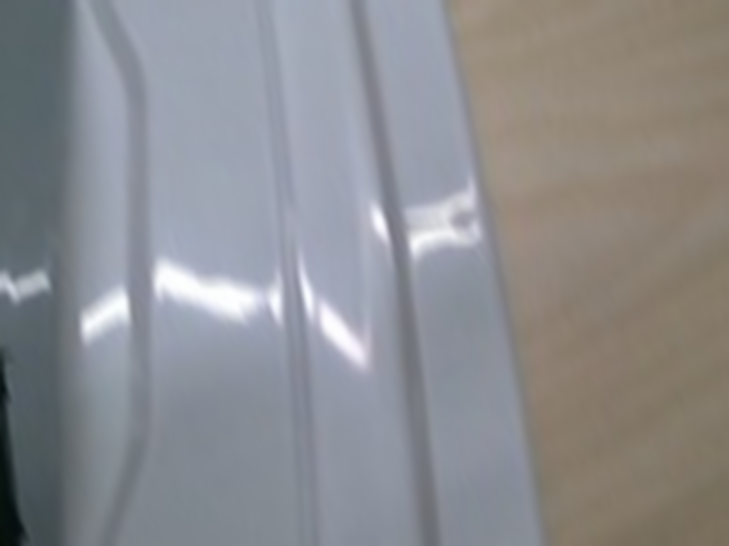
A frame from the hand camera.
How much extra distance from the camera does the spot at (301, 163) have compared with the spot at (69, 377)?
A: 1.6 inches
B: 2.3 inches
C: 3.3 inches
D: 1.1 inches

D

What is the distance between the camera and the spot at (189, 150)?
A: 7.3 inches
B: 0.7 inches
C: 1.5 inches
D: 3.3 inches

A

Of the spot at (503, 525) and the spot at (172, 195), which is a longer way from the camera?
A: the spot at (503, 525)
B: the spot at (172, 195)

B

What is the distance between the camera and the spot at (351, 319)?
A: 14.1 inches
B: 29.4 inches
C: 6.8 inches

C

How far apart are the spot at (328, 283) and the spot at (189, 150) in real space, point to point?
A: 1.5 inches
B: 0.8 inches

A

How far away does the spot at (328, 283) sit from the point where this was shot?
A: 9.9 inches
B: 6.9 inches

B

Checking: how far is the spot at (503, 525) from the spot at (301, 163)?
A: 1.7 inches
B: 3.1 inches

B

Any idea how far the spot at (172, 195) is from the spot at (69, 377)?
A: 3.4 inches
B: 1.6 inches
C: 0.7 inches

B

